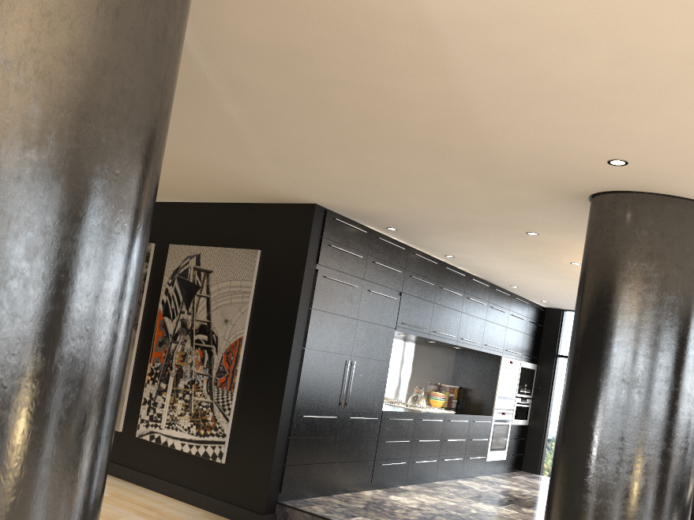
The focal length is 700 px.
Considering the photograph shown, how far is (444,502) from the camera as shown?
682 centimetres

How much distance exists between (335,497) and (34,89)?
5.72m

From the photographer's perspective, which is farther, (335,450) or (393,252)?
(393,252)

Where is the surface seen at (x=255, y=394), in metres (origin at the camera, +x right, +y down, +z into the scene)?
(-0.78, 1.14, 5.84)

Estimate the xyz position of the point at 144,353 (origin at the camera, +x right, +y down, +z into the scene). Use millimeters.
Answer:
(-1961, 912, 6723)

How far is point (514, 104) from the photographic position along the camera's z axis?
10.3 ft

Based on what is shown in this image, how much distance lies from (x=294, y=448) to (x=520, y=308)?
4.97m

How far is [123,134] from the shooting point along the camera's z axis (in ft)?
3.80

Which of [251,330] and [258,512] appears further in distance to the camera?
[251,330]

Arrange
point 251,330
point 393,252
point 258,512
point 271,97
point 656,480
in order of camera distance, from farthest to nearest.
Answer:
1. point 393,252
2. point 251,330
3. point 258,512
4. point 656,480
5. point 271,97

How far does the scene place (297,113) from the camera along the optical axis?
12.3 ft

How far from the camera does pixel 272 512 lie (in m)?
5.62

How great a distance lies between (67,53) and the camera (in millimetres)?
1076

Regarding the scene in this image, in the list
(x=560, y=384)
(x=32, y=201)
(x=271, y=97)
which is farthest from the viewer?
(x=560, y=384)

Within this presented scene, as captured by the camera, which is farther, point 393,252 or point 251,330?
point 393,252

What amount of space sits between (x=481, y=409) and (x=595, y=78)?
7.16 m

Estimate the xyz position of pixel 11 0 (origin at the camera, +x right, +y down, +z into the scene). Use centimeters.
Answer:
(-48, -37, 104)

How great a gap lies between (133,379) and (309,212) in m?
2.52

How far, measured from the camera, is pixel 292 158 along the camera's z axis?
15.3 ft

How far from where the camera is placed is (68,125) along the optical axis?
1.07m

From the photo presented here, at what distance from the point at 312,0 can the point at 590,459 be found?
2.89 m

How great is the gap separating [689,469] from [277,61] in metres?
3.22

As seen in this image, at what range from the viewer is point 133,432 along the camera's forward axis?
6.61m
